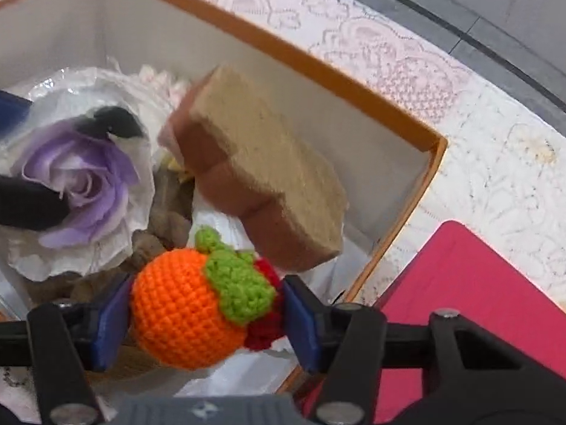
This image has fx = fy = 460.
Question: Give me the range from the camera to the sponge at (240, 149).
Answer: ~20.7 centimeters

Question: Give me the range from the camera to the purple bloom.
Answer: ~17.2 centimeters

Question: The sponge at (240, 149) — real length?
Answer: ~11.0 centimeters

